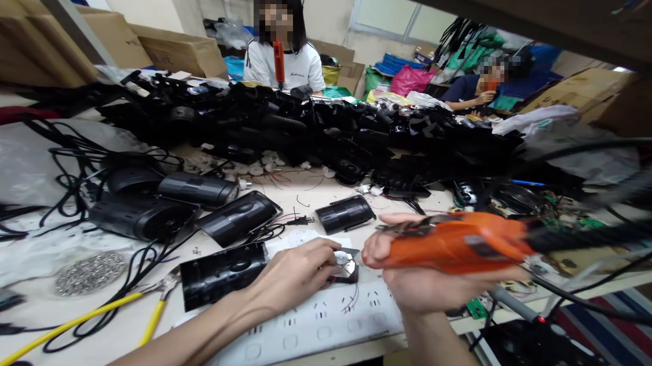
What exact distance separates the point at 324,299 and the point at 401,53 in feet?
11.250

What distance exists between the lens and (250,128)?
0.494 metres

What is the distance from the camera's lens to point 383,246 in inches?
6.77

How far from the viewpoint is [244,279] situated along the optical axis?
1.042 ft

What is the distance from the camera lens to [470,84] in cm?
114.5

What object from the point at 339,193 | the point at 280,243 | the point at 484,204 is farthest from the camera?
the point at 484,204

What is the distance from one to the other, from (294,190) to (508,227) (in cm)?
41.3

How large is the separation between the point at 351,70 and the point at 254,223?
2844 mm

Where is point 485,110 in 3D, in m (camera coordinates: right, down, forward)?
(1.057, -0.639, 1.088)

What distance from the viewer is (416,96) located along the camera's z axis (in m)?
1.145

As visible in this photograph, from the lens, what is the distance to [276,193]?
0.456 m

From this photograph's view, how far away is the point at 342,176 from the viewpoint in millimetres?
476

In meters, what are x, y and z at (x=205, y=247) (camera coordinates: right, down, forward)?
(-0.207, 0.149, 0.349)

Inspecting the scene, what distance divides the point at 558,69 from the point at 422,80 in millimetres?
2036

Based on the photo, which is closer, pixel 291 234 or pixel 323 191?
pixel 291 234

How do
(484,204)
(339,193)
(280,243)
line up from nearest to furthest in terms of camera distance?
(280,243) → (339,193) → (484,204)

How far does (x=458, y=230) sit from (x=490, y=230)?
0.017 meters

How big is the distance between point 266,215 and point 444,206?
18.58 inches

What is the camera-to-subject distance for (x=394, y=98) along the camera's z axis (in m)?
1.274

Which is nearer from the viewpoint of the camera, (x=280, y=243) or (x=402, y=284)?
(x=402, y=284)

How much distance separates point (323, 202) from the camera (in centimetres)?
45.0

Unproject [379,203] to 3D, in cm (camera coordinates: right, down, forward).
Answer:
(14.0, 7.2, 47.3)
